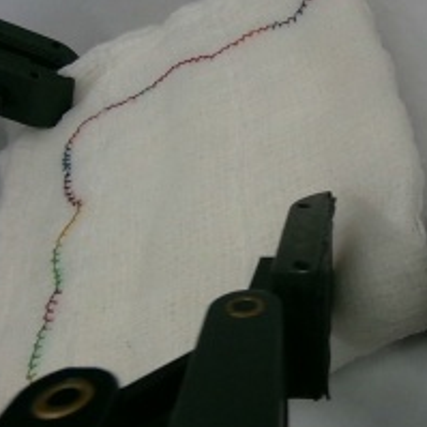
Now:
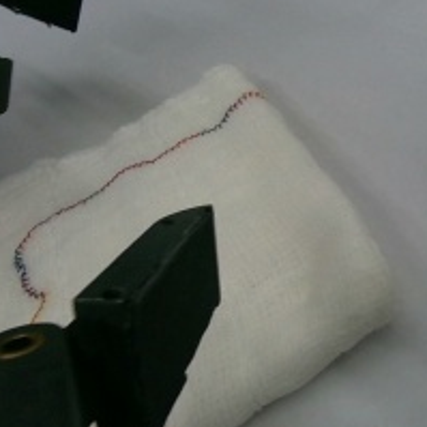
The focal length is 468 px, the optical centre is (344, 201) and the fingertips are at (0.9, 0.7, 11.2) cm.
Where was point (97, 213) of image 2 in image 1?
[144, 116]
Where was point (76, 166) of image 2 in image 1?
[130, 53]
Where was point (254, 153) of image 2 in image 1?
[326, 63]
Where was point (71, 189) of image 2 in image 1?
[123, 82]
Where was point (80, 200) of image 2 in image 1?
[130, 96]
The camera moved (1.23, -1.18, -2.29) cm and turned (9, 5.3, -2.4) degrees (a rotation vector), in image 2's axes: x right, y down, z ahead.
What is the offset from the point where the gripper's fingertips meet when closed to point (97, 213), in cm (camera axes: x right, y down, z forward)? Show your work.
Match in image 1: (144, 116)
Lens distortion: small
Corrected for the turn = (144, 116) rotated by (-9, -5.3, 2.4) degrees = (97, 179)
Shift in y = 179 − 213 = -34 px
Pixels from centre = 179 − 201 = -22 px
Depth = (focal length × move down − pixels from centre × move ahead) / shift = (468 × (-1.18) − (-22) × (-2.29)) / (-34) = (-552.24 − 50.38) / (-34) = -602.62 / (-34) = 17.7 cm
Right of the camera = (x − centre x) × depth / focal length = (97 − 344) × 17.7 / 468 = -9.3 cm
Down from the camera = (y − centre y) × depth / focal length = (213 − 201) × 17.7 / 468 = 0.5 cm
From the fingertips = (right, down, depth) − fingertips = (-9.3, 0.5, 17.7) − (0.9, 0.7, 11.2) = (-10.2, -0.2, 6.5) cm
If I closed now, would that point be between the fingertips? no
